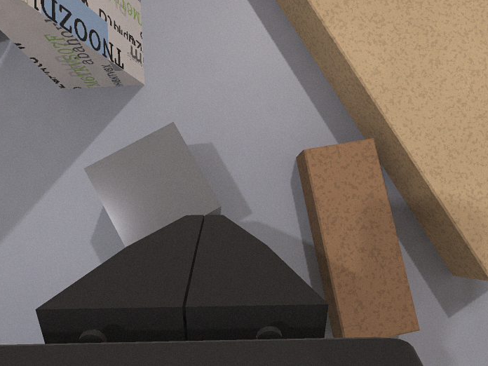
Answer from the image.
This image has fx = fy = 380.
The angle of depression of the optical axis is 81°.
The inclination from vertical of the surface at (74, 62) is 0°.
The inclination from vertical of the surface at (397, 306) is 90°.
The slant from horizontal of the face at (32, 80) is 0°.
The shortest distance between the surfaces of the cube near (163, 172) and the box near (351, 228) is 4.1 cm.
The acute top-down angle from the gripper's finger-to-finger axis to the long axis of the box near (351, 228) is 80°.
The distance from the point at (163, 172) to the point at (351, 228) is 8.3 cm.
